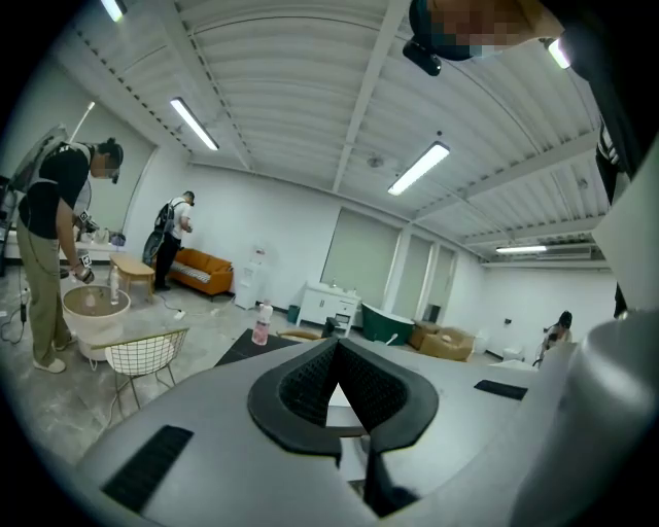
range to pixel (314,245): 10.3ft
pixel (226,295) compared to pixel (214,310), nearer: pixel (214,310)
measured distance pixel (297,328) to pixel (226,295): 5.4ft
pixel (355,266) depth: 10.8ft
depth of pixel (328,245): 10.4ft
excess range of pixel (281,179) relative to pixel (297,328): 1.9ft
distance pixel (328,245) to pixel (214,310): 7.8ft
